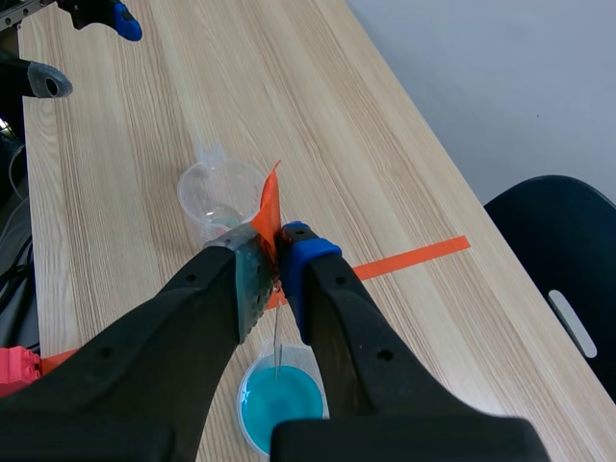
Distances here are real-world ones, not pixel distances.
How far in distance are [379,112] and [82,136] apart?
0.46 metres

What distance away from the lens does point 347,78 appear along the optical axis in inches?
26.55

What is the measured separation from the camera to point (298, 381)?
38.7 cm

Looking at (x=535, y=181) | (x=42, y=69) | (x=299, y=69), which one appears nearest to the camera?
(x=42, y=69)

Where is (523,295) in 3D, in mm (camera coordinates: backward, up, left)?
(-521, -93, -291)

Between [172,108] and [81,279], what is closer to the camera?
[81,279]

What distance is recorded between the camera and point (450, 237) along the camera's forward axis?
54.6cm

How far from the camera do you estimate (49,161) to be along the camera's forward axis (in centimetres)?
47.7

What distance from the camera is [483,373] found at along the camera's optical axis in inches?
17.88

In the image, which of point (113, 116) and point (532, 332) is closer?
point (532, 332)

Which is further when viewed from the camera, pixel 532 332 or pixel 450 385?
pixel 532 332

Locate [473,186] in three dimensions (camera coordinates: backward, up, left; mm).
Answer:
(-1182, 135, -500)

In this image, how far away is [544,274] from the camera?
59.4 centimetres

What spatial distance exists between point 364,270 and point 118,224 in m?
0.31

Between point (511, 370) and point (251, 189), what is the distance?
0.41 meters

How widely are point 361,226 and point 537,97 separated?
2.230 feet

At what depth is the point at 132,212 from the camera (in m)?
0.47

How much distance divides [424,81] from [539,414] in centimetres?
78.3

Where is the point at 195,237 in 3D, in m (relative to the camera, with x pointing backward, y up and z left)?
(-0.463, -0.010, 0.145)

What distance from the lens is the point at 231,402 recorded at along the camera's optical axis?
1.261 ft

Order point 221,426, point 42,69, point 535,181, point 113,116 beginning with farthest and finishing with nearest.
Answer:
point 535,181
point 113,116
point 221,426
point 42,69

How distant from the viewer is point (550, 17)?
764mm

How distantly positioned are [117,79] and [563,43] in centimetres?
87.4
